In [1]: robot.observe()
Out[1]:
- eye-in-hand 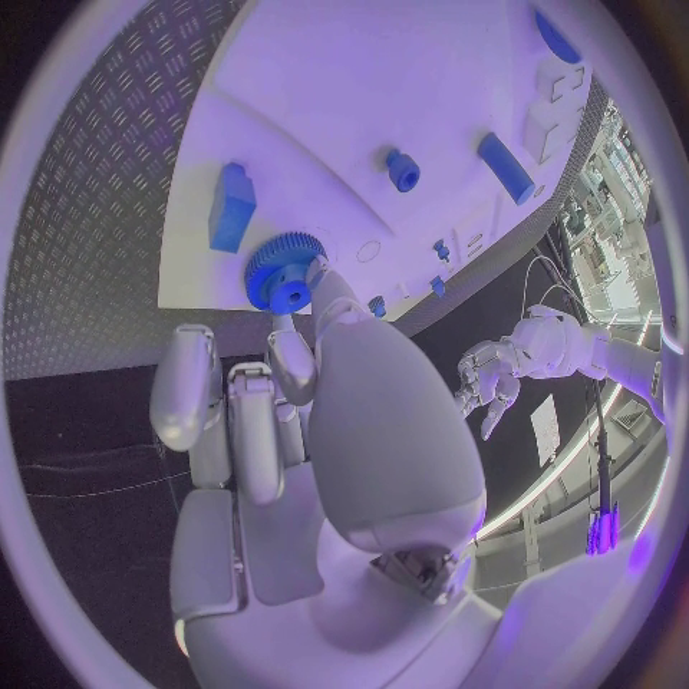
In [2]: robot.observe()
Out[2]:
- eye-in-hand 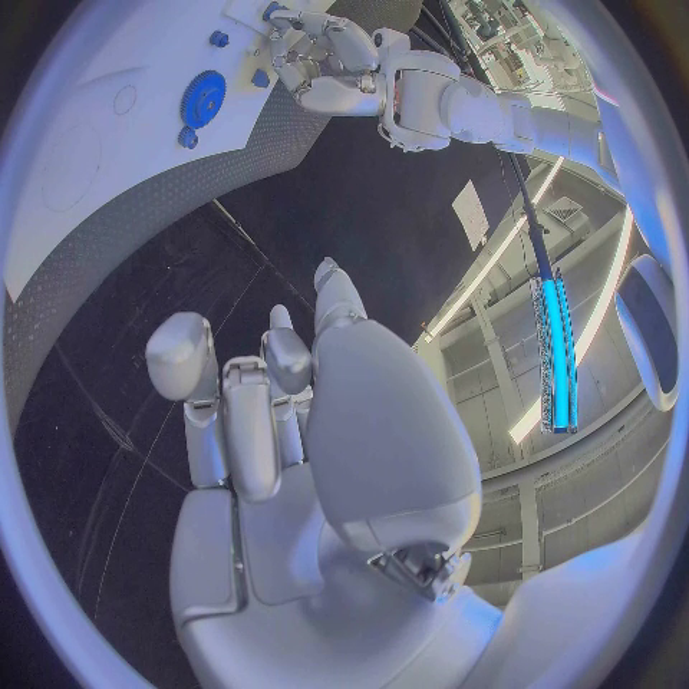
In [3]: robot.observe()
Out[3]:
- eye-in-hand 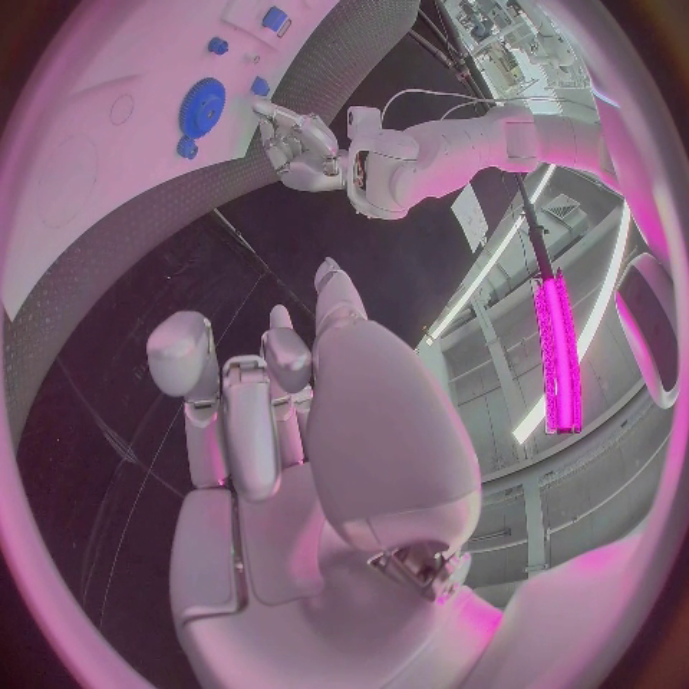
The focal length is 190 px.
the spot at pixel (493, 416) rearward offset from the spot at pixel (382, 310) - 36.7 inches.
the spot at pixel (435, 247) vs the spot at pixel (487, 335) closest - The spot at pixel (435, 247).
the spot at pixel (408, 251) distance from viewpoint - 40.1 inches.
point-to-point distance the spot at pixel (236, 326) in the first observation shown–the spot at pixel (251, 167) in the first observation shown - 5.2 inches.
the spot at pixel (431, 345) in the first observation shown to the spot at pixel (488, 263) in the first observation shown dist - 24.9 inches.
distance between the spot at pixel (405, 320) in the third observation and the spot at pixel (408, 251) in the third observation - 13.8 inches.
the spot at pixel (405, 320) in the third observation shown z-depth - 47.0 inches.
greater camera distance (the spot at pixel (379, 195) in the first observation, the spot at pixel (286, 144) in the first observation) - The spot at pixel (379, 195) in the first observation.
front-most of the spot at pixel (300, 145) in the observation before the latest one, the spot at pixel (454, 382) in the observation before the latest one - The spot at pixel (300, 145) in the observation before the latest one.
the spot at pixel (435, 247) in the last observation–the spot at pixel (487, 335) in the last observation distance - 72.8 inches.
